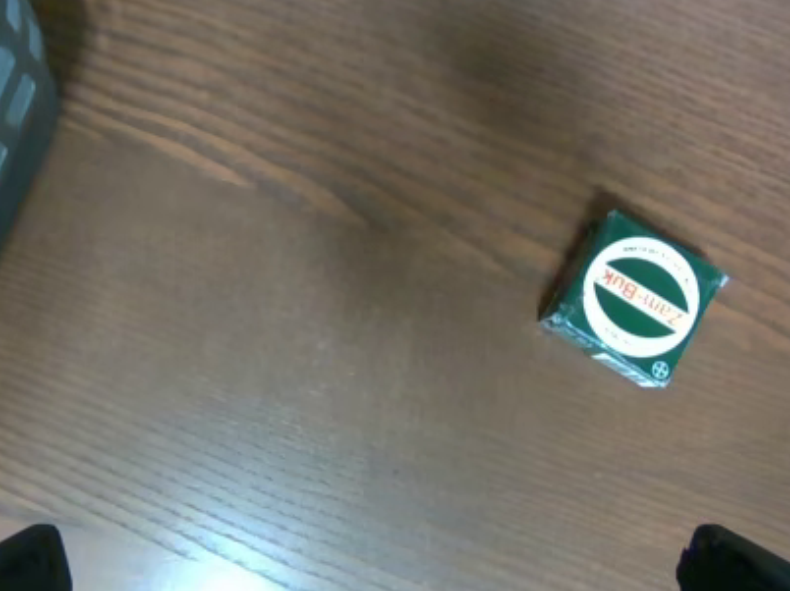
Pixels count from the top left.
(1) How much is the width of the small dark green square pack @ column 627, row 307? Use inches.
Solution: ~2.5 inches
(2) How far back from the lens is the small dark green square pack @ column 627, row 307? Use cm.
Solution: ~29.8 centimeters
